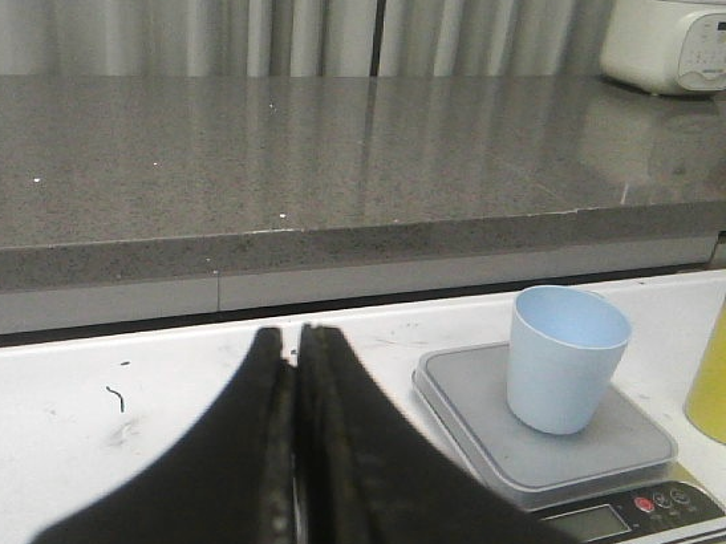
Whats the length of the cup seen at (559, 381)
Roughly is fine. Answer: 10 cm
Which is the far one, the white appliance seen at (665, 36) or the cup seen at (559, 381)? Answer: The white appliance
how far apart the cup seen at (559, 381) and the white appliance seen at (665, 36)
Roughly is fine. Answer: 96 cm
